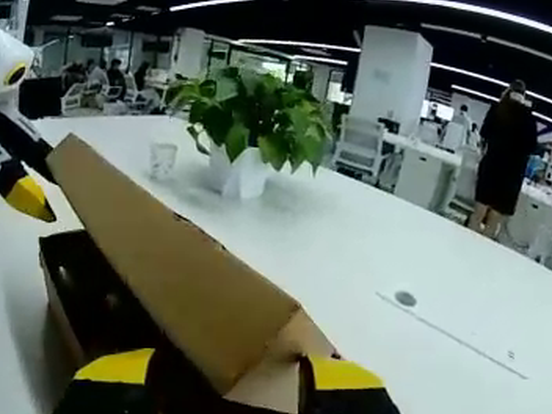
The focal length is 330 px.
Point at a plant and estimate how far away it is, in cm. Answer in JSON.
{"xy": [246, 108], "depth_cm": 64.7}
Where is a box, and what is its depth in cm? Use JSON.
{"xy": [138, 281], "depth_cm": 12.7}
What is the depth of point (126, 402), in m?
0.075
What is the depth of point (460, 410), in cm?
24.7
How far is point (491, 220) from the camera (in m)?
2.069
